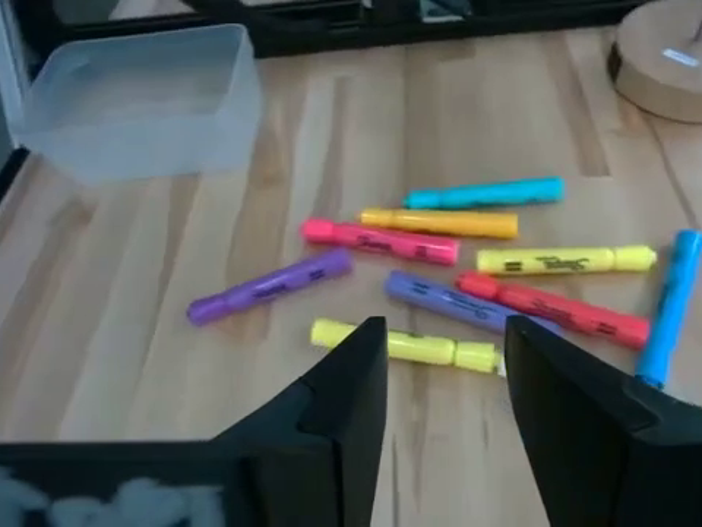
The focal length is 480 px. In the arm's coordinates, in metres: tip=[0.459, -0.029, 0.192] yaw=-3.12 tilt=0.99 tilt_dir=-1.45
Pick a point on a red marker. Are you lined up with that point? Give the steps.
Red marker: at (582, 316)
Spot straight below the gripper: (476, 497)
Error right in the picture ≈ 0.074 m
Error up in the picture ≈ 0.100 m
Picture right, in the arm's axes = (cos(yaw), sin(yaw)) = (cos(-3.12), sin(-3.12)) = (-1.000, -0.022)
Picture up, in the arm's axes = (-sin(yaw), cos(yaw)) = (0.022, -1.000)
Move = error right · picture right + error up · picture up = 0.074 · (-1.000, -0.022) + 0.100 · (0.022, -1.000) = (-0.072, -0.102) m
Target = tip + move = (0.459, -0.029) + (-0.072, -0.102) = (0.387, -0.131) m
Length of the move = √((-0.072)² + (-0.102)²) = 0.125 m
Lined up (within 0.02 m)? 0.125 ≥ 0.02, so no
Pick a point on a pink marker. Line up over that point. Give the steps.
Pink marker: at (433, 249)
Spot straight below the gripper: (476, 497)
Error right in the picture ≈ -0.019 m
Error up in the picture ≈ 0.157 m
Picture right, in the arm's axes = (cos(yaw), sin(yaw)) = (cos(-3.12), sin(-3.12)) = (-1.000, -0.022)
Picture up, in the arm's axes = (-sin(yaw), cos(yaw)) = (0.022, -1.000)
Move = error right · picture right + error up · picture up = -0.019 · (-1.000, -0.022) + 0.157 · (0.022, -1.000) = (0.022, -0.157) m
Target = tip + move = (0.459, -0.029) + (0.022, -0.157) = (0.481, -0.186) m
Length of the move = √(0.022² + (-0.157)²) = 0.159 m
Lined up before moving (within 0.02 m)? 0.159 ≥ 0.02, so no
